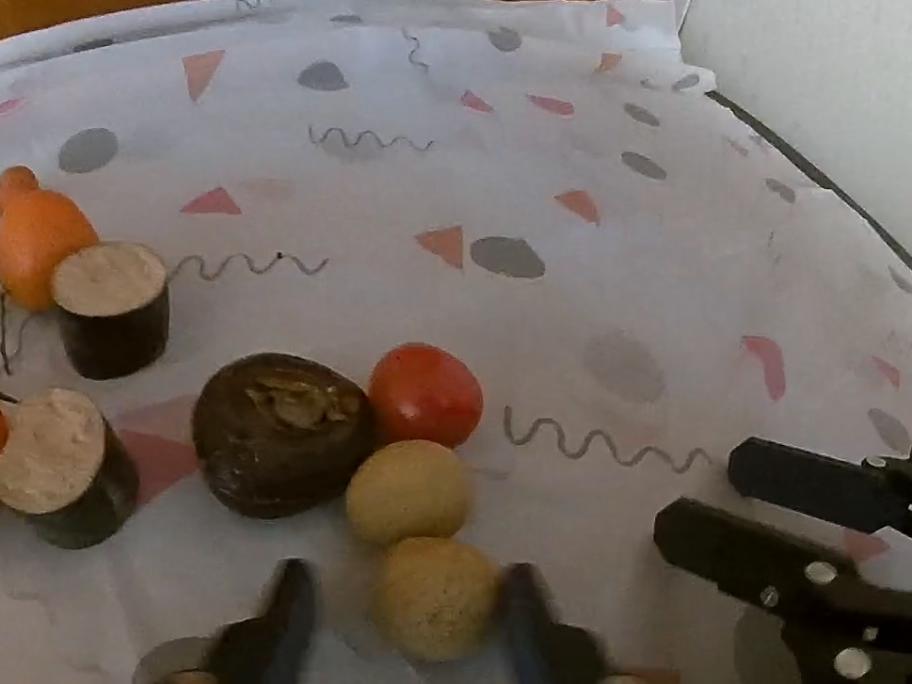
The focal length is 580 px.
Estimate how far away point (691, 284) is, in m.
0.231
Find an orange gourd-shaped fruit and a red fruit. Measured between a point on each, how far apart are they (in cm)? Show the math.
Orange gourd-shaped fruit: at (36, 240), depth ≈ 14.5 cm
Red fruit: at (426, 395), depth ≈ 14.1 cm
Offset across the image ≈ 12.8 cm
Depth offset = 14.5 − 14.1 = 0.4 cm
Straight-line distance = √(offset across the image² + depth offset²) = √(12.8² + 0.4²) = 12.8 cm
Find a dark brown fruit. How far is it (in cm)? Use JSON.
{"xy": [280, 447], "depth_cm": 12.7}
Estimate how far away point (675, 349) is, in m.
0.201
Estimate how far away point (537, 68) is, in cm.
34.5
